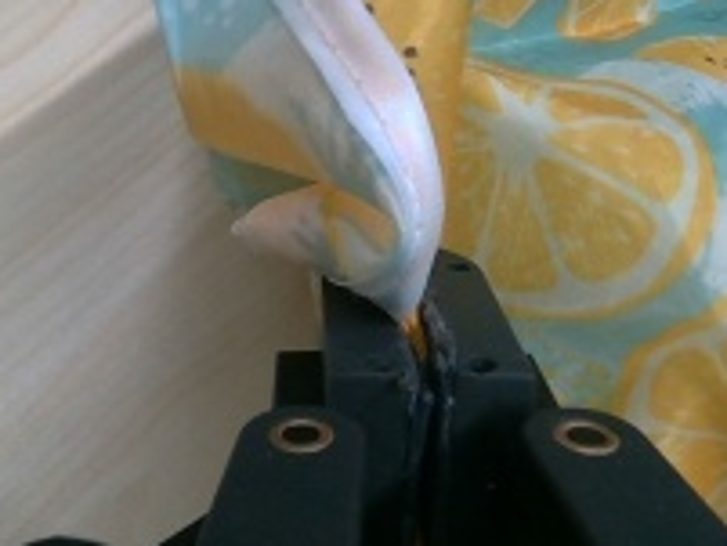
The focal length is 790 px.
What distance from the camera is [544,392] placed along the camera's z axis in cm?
8.7

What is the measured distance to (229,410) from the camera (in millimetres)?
186

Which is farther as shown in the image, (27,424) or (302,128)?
(27,424)

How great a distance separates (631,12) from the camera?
0.201 metres

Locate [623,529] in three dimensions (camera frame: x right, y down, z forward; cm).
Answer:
(2.0, 1.9, 6.1)

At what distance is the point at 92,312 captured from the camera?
18.9cm

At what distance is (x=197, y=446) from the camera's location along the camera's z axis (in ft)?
0.593

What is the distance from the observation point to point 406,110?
8.7 cm

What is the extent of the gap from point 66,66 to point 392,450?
182 millimetres

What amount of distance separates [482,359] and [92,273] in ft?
0.449

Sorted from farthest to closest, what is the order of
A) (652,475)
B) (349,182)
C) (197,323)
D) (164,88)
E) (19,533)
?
1. (164,88)
2. (197,323)
3. (19,533)
4. (349,182)
5. (652,475)

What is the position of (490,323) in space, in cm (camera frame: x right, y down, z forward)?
(1.4, 0.6, 9.1)

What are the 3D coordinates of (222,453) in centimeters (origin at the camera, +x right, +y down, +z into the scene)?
(-3.3, 4.2, 18.2)

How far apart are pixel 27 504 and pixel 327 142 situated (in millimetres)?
122

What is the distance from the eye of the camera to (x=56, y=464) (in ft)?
0.561

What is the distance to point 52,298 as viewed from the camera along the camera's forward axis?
18.8 centimetres

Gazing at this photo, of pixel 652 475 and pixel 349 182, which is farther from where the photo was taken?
pixel 349 182

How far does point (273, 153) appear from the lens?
95mm

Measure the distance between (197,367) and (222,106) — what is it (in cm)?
10.6

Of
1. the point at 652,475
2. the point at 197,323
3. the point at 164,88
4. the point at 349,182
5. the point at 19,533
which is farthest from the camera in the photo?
the point at 164,88

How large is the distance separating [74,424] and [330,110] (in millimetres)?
121

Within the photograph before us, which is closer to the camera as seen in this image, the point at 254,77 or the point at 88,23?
the point at 254,77
